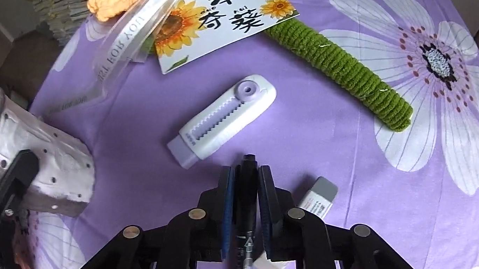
### The gripper is over the white correction tape near (222,122) and must go to the eraser near (316,199). Which way across the image should it move, left or right?
A. right
B. left
A

### Of two statements, 'the eraser near (316,199) is left of the centre' and 'the eraser near (316,199) is right of the centre', which is false, the second or the first?
A. the first
B. the second
A

### If this photo were flipped upside down, would the white correction tape near (222,122) appear above the black pen near (246,220)?
A. no
B. yes
A

